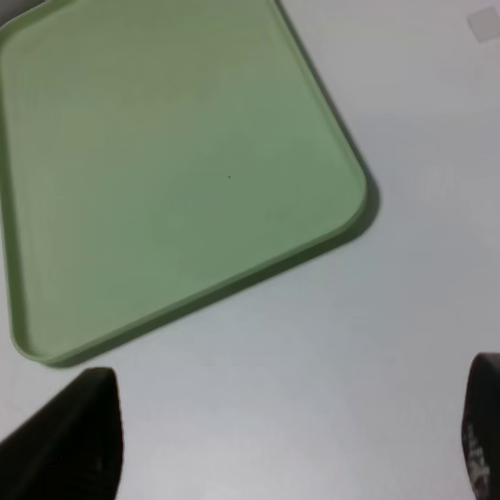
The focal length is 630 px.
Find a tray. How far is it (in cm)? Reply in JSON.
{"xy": [174, 153], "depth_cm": 46.3}
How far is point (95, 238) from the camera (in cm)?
45.2
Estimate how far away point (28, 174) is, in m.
0.505
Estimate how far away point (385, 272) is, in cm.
37.1
